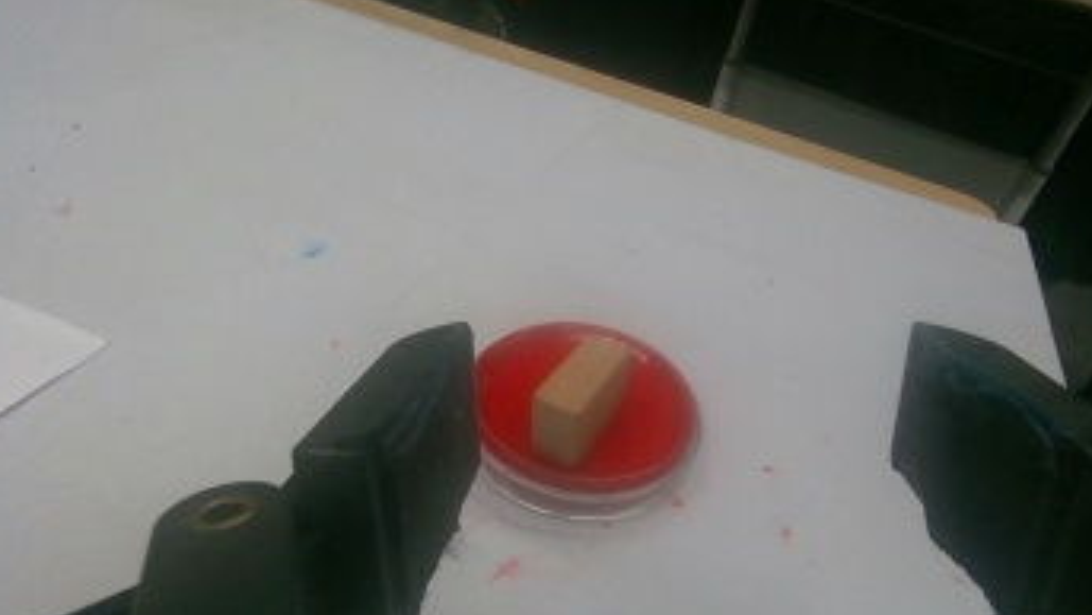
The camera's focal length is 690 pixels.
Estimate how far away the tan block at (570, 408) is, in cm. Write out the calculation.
Real size ≈ 4.0 cm
Edge pixels: (543, 449), (616, 341)
Apparent size = √((616 − 543)² + (449 − 341)²) = 130 px
Depth = focal length × real size ÷ apparent size = 690 × 4.0 ÷ 130 = 21.2 cm
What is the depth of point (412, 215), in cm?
31.7
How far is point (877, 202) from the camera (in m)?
0.436
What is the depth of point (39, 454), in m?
0.188
